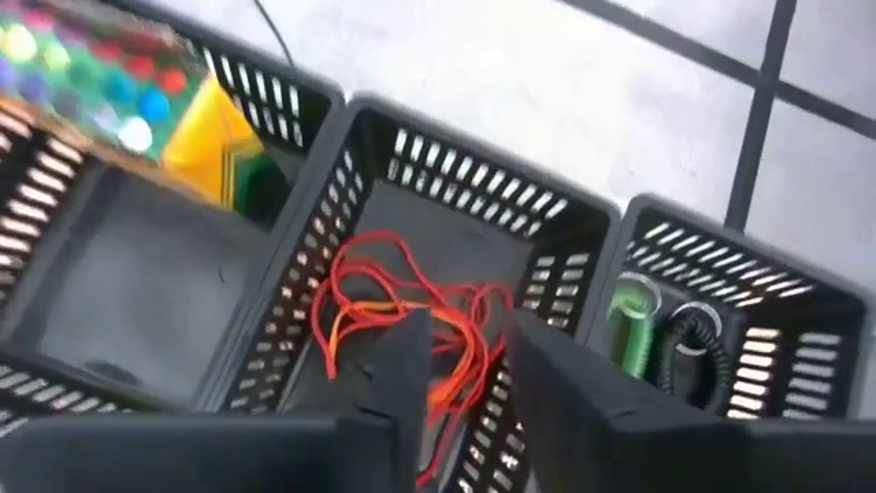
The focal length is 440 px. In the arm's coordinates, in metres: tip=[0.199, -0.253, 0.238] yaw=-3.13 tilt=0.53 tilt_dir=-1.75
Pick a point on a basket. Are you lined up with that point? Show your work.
Basket: pixel (795, 314)
Spot straight below the gripper: (435, 323)
Gap right in the image ≈ 0.160 m
Gap up in the image ≈ 0.003 m
Image right, in the arm's axes = (cos(yaw), sin(yaw)) = (cos(-3.13), sin(-3.13)) = (-1.000, -0.012)
Image up, in the arm's axes = (-sin(yaw), cos(yaw)) = (0.012, -1.000)
Move = gap right × image right + gap up × image up = 0.160 × (-1.000, -0.012) + 0.003 × (0.012, -1.000) = (-0.160, -0.005) m
Goal = tip + move = (0.199, -0.253) + (-0.160, -0.005) = (0.039, -0.258) m
Distance to move = √((-0.160)² + (-0.005)²) = 0.160 m
Lined up (within 0.02 m)? 0.160 ≥ 0.02, so no
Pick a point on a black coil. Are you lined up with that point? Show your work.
Black coil: pixel (689, 323)
Spot straight below the gripper: (435, 323)
Gap right in the image ≈ 0.124 m
Gap up in the image ≈ 0.000 m
Image right, in the arm's axes = (cos(yaw), sin(yaw)) = (cos(-3.13), sin(-3.13)) = (-1.000, -0.012)
Image up, in the arm's axes = (-sin(yaw), cos(yaw)) = (0.012, -1.000)
Move = gap right × image right + gap up × image up = 0.124 × (-1.000, -0.012) + 0.000 × (0.012, -1.000) = (-0.124, -0.001) m
Goal = tip + move = (0.199, -0.253) + (-0.124, -0.001) = (0.075, -0.254) m
Distance to move = √((-0.124)² + (-0.001)²) = 0.124 m
Lined up (within 0.02 m)? 0.124 ≥ 0.02, so no
